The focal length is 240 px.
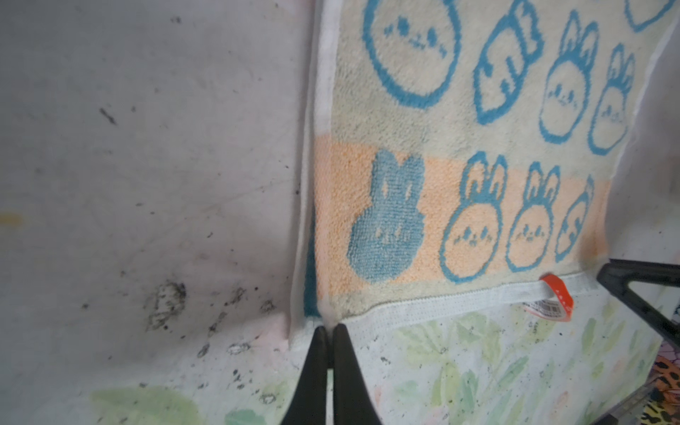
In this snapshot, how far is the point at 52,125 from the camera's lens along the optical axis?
0.066m

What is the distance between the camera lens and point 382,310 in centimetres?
11.9

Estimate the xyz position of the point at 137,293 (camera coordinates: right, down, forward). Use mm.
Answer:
(-67, 29, 82)

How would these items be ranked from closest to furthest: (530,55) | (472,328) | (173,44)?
(173,44) → (530,55) → (472,328)

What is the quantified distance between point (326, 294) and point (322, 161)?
0.176ft

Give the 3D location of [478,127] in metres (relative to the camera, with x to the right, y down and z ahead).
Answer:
(0.071, -0.035, 0.116)

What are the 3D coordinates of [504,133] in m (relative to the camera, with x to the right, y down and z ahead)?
(0.091, -0.035, 0.124)

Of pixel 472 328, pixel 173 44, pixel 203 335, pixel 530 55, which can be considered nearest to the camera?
pixel 173 44

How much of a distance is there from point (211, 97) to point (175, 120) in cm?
1.3

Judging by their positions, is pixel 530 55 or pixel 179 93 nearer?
pixel 179 93

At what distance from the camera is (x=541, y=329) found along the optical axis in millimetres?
214

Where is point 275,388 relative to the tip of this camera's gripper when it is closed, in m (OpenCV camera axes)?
(-0.026, 0.030, 0.019)

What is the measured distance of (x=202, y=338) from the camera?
94 mm

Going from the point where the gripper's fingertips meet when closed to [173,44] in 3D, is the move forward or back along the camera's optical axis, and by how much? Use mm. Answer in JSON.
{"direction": "back", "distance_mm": 22}

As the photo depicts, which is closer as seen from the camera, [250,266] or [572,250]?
[250,266]

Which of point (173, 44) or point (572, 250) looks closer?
point (173, 44)

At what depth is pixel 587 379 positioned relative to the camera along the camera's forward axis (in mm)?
291

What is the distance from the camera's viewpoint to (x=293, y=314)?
10.6 cm

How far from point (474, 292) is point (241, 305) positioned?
0.134 metres

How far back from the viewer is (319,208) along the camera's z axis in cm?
9.6

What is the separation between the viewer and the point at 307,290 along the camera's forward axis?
104 mm

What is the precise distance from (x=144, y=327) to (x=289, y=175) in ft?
0.239

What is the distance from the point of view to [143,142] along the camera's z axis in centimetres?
7.4

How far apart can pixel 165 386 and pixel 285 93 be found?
0.114 m

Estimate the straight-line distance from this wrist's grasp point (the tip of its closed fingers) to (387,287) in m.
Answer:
0.038

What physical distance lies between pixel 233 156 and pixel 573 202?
224 mm

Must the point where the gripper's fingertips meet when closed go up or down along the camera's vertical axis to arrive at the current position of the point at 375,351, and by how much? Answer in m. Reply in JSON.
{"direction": "down", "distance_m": 0.026}
